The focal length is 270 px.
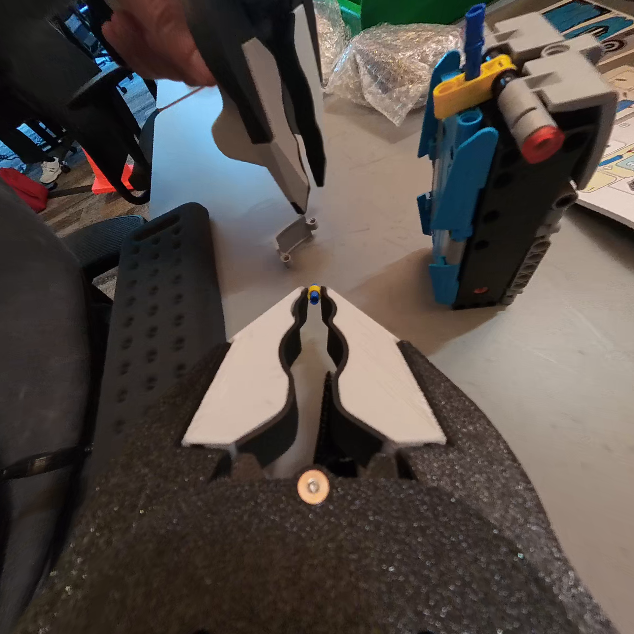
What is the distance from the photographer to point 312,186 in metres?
0.266

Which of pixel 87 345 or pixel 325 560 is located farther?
pixel 87 345

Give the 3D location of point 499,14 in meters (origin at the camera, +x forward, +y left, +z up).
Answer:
(0.309, -0.212, 0.351)

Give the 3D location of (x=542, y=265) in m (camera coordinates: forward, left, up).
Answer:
(0.165, -0.140, 0.032)

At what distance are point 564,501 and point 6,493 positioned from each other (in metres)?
0.307

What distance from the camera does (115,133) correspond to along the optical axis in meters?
0.822

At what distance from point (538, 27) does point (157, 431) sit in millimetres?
170

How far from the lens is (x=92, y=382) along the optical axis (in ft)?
0.719

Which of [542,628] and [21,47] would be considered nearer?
[542,628]

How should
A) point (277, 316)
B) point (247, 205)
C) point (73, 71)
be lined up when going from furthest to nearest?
point (73, 71)
point (247, 205)
point (277, 316)

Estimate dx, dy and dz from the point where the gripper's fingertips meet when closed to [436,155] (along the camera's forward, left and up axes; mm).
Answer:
(-24, -58, 62)

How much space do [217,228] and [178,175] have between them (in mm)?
150

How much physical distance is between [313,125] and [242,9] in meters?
0.075

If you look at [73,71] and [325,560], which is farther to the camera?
[73,71]

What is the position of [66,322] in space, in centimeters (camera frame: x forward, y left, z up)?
(21.4, 20.2, -0.4)

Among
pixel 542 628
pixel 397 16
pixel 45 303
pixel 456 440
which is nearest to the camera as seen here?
pixel 542 628

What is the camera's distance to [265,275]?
0.230 m

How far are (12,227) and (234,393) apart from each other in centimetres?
25.7

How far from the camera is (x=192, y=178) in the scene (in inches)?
13.56

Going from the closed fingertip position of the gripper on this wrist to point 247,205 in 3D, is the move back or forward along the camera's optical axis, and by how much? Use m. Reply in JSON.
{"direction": "forward", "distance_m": 0.131}

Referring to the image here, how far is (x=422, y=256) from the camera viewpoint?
194mm

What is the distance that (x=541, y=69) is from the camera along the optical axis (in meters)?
0.078

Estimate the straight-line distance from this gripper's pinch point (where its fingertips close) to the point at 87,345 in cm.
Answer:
20.9

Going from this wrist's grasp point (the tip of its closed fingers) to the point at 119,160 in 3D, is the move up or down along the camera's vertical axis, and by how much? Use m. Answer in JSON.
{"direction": "up", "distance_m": 0.497}

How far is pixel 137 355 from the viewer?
0.661 ft

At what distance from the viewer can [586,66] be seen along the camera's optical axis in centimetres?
7.5

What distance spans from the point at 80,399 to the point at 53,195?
3.097 meters
